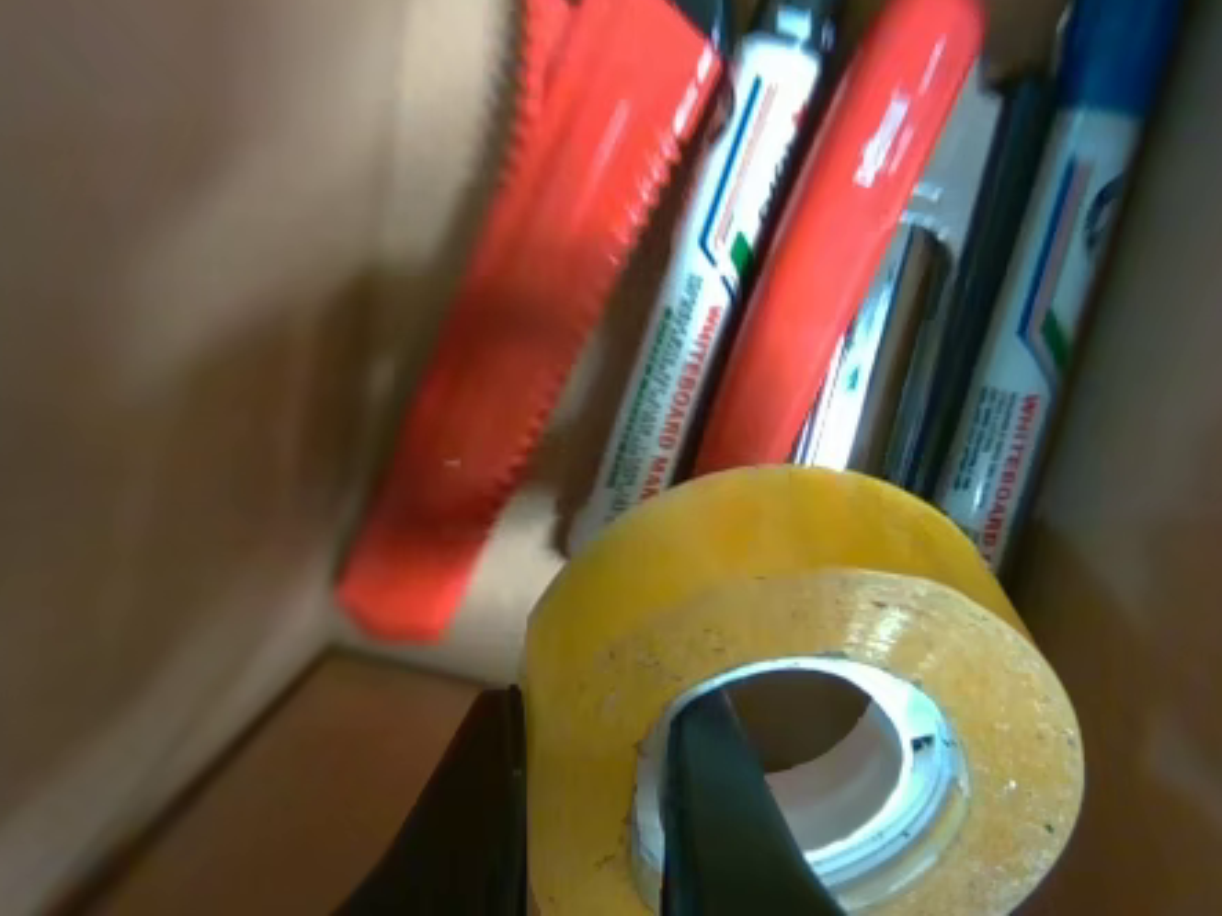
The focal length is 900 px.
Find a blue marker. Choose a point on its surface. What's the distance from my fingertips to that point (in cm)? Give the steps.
Where the fingertips would meet: at (569, 738), depth ≈ 9.5 cm
Blue marker: at (1082, 227), depth ≈ 14.2 cm
Forward = object depth − fingertip depth = 14.2 − 9.5 = 4.7 cm
Right of the fingertips ≈ 8.2 cm
Down from the fingertips ≈ -6.5 cm
Total distance = √(forward² + right² + down²) = √(4.7² + 8.2² + (-6.5)²) = 11.5 cm
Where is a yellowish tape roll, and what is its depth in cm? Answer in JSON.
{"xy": [795, 611], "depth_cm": 7.9}
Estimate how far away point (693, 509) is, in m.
0.090
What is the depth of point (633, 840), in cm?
8.5
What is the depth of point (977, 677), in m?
0.081
